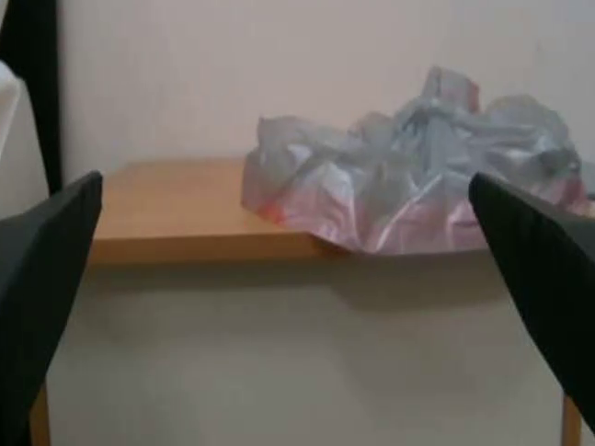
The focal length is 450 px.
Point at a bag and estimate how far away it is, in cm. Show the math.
Pixel: (400, 177)
Edges: (261, 216), (566, 125)
Size in pixels = sqrt((566 - 261)**2 + (216 - 125)**2) = 318 px
Actual size ~ 19.8 cm
Distance from the camera = focal length * actual size / size in pixels = 450 * 19.8 / 318 = 28.0 cm
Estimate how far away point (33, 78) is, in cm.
55.9
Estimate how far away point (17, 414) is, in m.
0.08
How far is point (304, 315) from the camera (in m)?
0.30
